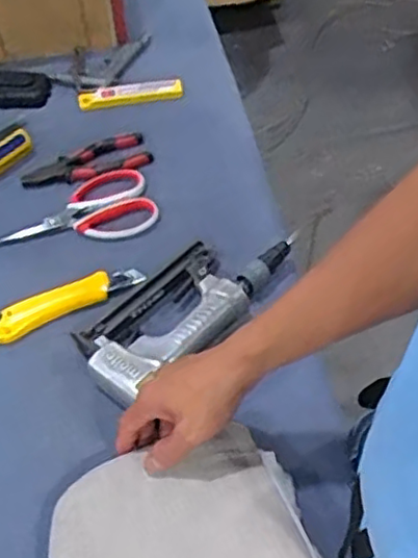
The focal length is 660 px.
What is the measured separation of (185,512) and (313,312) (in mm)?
194

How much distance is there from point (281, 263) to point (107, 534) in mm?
354

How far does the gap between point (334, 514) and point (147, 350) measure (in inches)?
9.37

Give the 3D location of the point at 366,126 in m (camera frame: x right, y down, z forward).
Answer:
(0.463, -0.431, 2.024)

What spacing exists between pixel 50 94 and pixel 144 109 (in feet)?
0.426

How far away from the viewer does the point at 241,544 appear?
19.39 inches

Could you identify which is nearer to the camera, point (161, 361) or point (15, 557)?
point (15, 557)

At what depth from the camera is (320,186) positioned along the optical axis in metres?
1.909

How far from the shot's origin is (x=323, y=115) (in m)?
2.080

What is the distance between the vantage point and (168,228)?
78.3cm

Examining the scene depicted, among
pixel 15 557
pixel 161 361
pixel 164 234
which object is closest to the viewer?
pixel 15 557

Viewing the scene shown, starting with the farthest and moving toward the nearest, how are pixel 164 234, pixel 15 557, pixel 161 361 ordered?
1. pixel 164 234
2. pixel 161 361
3. pixel 15 557

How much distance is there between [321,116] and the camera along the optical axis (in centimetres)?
207.3

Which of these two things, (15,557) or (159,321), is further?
(159,321)

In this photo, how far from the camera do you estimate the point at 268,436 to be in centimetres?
61.2

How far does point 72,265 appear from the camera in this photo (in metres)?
0.748

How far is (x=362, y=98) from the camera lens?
210.6cm

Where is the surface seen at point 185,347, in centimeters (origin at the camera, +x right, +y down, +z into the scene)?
(-2.3, 7.0, 66.2)

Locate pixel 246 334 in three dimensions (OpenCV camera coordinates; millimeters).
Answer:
(29, 44, 505)

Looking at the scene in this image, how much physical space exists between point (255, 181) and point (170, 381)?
356 millimetres

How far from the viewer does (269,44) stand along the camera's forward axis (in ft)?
7.263

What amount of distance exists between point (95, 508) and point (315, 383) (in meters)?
0.244
